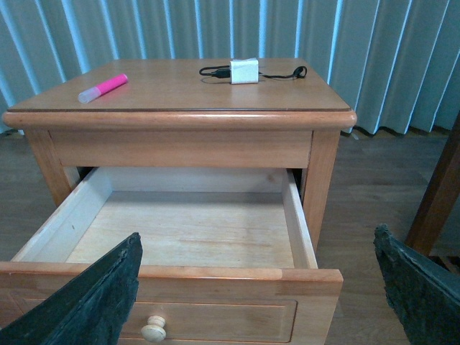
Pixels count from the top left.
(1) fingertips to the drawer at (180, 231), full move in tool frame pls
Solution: Left by 9.0 cm, then down by 23.8 cm, then forward by 27.9 cm.
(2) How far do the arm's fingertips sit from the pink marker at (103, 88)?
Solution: Approximately 42.9 cm.
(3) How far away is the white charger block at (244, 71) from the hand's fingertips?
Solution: Approximately 43.2 cm.
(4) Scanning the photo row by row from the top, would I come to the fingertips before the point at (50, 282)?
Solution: Yes.
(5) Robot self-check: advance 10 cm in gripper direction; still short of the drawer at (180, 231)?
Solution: Yes.
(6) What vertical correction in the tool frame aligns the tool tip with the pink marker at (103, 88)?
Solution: Down by 3.3 cm.
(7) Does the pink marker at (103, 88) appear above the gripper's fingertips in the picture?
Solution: Yes.
